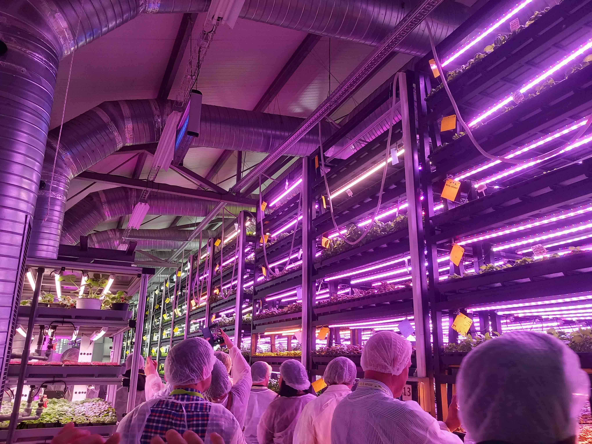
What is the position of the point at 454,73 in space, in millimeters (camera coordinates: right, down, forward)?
(1640, -1534, 4488)

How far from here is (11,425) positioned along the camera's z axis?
3.41 metres

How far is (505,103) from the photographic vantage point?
4051 mm

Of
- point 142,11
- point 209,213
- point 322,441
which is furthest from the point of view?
point 209,213

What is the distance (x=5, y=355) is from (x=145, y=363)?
1143 mm

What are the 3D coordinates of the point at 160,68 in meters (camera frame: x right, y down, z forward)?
(-2.33, -2.64, 7.47)

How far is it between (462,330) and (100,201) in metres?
9.64

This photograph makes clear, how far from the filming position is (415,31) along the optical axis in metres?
5.44

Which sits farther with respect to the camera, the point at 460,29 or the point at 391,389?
the point at 460,29

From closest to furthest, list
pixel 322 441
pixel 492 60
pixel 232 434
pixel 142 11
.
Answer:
pixel 232 434, pixel 322 441, pixel 492 60, pixel 142 11

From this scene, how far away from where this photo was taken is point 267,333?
8023 millimetres

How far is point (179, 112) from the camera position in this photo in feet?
21.7

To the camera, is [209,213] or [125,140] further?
[209,213]

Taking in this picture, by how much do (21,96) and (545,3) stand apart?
5251 mm

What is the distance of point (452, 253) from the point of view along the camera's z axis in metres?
4.19

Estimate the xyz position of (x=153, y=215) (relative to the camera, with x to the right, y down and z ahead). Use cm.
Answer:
(-479, -22, 1455)

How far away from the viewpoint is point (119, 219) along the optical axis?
14.9 meters

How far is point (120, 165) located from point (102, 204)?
3.64 ft

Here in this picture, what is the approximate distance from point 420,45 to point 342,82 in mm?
1075

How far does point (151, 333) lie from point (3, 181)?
54.3 feet

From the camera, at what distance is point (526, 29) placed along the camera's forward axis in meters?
3.64

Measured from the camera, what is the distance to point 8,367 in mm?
3750

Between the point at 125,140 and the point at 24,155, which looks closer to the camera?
the point at 24,155
